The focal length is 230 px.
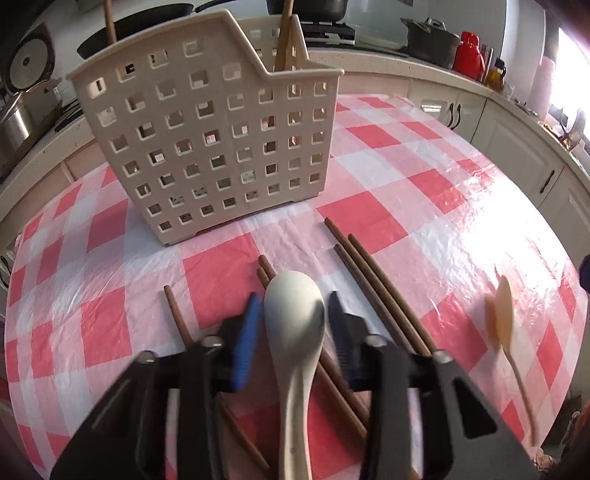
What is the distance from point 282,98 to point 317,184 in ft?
0.262

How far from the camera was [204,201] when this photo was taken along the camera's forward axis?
0.477 ft

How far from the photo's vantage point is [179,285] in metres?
0.143

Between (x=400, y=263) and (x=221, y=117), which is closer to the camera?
(x=221, y=117)

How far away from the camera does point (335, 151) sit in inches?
9.27

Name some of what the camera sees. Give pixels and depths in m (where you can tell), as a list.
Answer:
- loose chopsticks [372, 280]: 0.142 m
- white spoon [295, 306]: 0.115 m
- perforated utensil basket [207, 140]: 0.117 m
- pale wooden spoon [503, 314]

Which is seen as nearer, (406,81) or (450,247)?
(450,247)

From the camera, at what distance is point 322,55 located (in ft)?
0.902

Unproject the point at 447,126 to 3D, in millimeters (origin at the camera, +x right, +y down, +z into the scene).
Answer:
(538, -410, 590)

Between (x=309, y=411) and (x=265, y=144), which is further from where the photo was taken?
(x=265, y=144)

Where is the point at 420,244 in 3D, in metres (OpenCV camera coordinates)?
(0.102, 0.001, 0.163)

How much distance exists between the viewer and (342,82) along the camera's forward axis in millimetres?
342

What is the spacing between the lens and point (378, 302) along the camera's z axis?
5.24 inches

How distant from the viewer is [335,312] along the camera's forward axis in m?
0.103

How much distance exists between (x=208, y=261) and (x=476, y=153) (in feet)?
1.386

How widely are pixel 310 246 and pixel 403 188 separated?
0.387ft

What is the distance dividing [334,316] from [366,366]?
1.38 inches

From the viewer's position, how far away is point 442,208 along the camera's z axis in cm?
18.8
